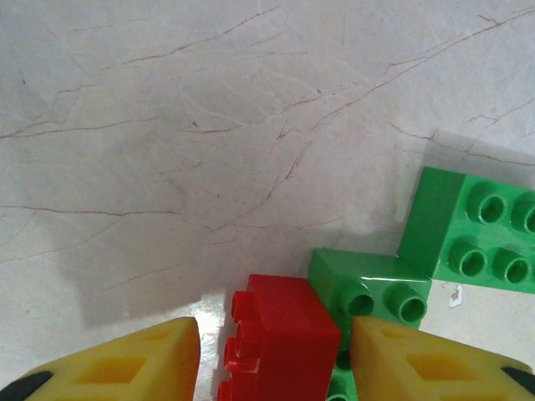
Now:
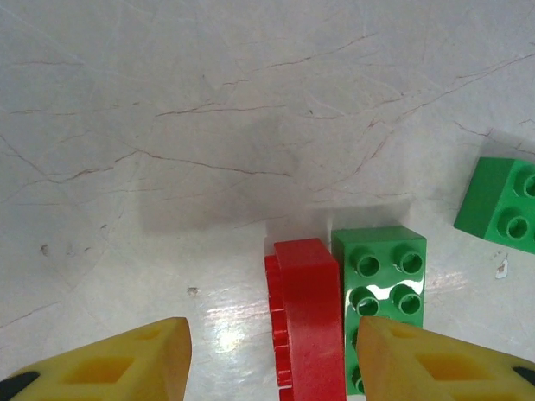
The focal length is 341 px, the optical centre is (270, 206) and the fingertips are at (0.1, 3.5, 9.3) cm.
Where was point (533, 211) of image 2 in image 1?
[490, 238]
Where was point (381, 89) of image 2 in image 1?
[290, 86]
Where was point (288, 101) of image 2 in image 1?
[160, 111]
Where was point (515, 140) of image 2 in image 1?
[465, 142]
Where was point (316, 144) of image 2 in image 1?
[208, 168]
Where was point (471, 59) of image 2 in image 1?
[406, 39]
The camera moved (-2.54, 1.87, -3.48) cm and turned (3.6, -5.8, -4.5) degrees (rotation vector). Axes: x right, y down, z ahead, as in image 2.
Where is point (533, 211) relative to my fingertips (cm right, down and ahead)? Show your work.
In image 1: (490, 238)
Lens distortion: small
Without the rotation = (490, 238) rotated by (-3.6, 5.8, 4.5) degrees = (541, 283)
Shift in y = 283 - 211 = 72 px
Pixels from centre = 283 - 206 = 77 px
Depth = (focal length × move down - pixels from centre × move ahead) / shift = (341 × 1.87 - 77 × (-3.48)) / 72 = (637.67 - (-267.96)) / 72 = 905.63 / 72 = 12.6 cm
Right of the camera ≈ 9.9 cm
Down from the camera ≈ 0.2 cm
Offset = (right, down, depth) - fingertips = (9.9, 0.2, 12.6) - (0.1, 3.5, 9.3) = (9.8, -3.3, 3.3) cm
If I closed now, would that point be between the fingertips? no
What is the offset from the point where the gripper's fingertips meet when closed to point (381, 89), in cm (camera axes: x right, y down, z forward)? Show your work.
In image 1: (290, 86)
Lens distortion: small
Without the rotation = (290, 86) rotated by (-3.6, 5.8, 4.5) degrees = (333, 112)
Shift in x = 333 - 381 = -48 px
Pixels from centre = 333 - 270 = 63 px
Depth = (focal length × move right - pixels from centre × move ahead) / shift = (341 × (-2.54) - 63 × (-3.48)) / (-48) = (-866.14 - (-219.24)) / (-48) = -646.9 / (-48) = 13.5 cm
Right of the camera = (x - centre x) × depth / focal length = (381 - 270) × 13.5 / 341 = 4.4 cm
Down from the camera = (y - centre y) × depth / focal length = (89 - 206) × 13.5 / 341 = -4.6 cm
Offset = (right, down, depth) - fingertips = (4.4, -4.6, 13.5) - (0.1, 3.5, 9.3) = (4.3, -8.1, 4.2) cm
If I closed now, would that point be between the fingertips? no
